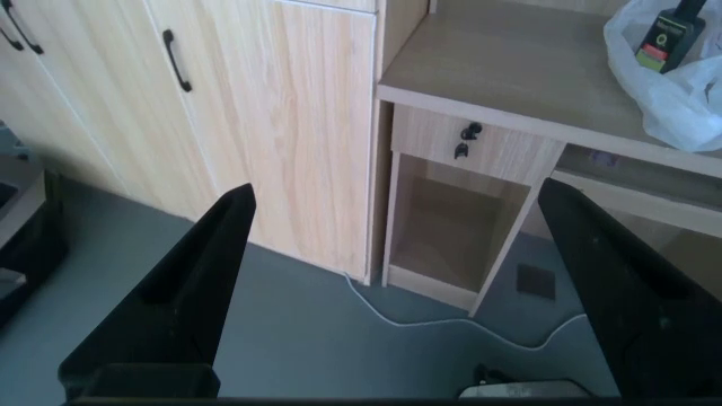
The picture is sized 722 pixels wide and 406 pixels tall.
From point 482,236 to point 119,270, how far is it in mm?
1027

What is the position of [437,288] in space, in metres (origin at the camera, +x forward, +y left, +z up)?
(0.985, -0.202, -0.202)

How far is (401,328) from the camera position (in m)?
0.99

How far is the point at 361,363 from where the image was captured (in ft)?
3.05

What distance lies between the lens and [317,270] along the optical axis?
108.3 cm

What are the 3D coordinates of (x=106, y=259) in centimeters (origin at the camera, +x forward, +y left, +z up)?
(107.8, 73.2, -14.0)

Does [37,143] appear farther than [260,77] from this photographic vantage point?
Yes

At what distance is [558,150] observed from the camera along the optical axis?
22.49 inches

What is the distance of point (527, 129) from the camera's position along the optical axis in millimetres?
549

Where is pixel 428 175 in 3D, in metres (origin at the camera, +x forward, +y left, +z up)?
(1.152, -0.209, 0.110)

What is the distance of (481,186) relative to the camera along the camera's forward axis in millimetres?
1110

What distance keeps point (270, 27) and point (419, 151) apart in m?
0.32

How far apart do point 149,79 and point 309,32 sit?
1.298 ft

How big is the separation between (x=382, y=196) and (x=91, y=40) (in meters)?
0.66

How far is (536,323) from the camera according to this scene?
1000 millimetres

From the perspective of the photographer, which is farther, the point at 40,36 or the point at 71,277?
the point at 71,277

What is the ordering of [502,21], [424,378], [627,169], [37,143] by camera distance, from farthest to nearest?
[37,143] > [424,378] > [502,21] > [627,169]

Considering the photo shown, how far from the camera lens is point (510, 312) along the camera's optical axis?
1017 mm

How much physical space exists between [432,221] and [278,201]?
44.3 centimetres

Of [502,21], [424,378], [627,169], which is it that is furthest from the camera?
[424,378]

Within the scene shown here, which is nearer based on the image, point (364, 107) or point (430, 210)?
point (364, 107)

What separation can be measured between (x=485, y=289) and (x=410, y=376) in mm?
281

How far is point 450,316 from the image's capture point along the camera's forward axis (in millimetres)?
1008
